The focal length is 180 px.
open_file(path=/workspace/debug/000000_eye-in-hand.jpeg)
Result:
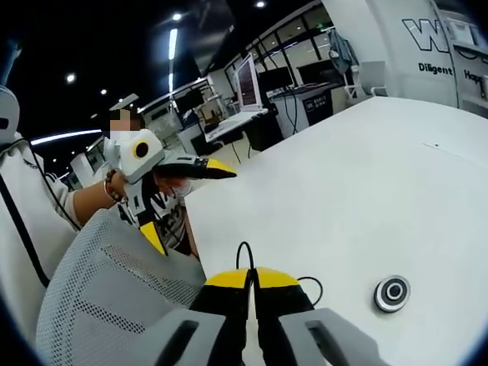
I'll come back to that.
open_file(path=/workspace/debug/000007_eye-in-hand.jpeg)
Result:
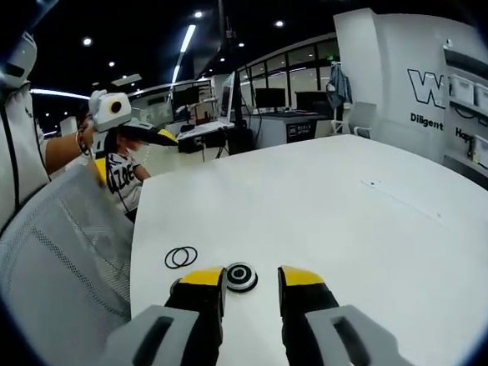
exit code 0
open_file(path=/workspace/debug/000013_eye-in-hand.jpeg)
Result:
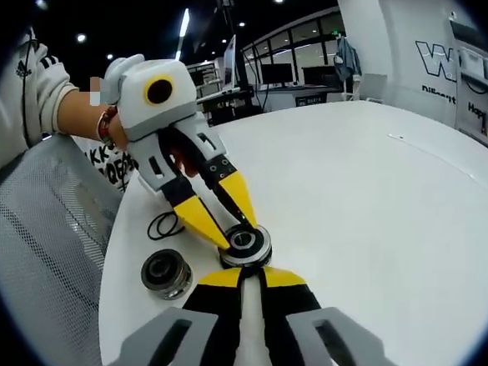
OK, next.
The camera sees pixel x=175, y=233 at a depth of 17.5 cm.
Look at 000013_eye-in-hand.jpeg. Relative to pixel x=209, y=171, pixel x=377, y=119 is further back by 29.0 cm.
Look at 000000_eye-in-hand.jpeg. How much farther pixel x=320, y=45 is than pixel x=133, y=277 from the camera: 218.0 cm.
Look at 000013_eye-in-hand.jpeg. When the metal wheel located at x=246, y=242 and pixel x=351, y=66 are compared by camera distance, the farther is pixel x=351, y=66.
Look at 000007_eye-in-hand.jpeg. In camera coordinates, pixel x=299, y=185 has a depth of 43.3 cm.
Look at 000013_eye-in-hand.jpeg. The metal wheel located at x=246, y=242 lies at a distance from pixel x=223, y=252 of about 1.9 cm.
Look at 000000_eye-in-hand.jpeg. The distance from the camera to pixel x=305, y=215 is 27.9 cm.
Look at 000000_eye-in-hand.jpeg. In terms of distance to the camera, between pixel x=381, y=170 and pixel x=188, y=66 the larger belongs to pixel x=188, y=66.
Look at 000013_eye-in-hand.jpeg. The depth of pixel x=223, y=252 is 12.5 cm.
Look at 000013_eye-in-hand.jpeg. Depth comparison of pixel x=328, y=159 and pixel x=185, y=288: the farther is pixel x=328, y=159.
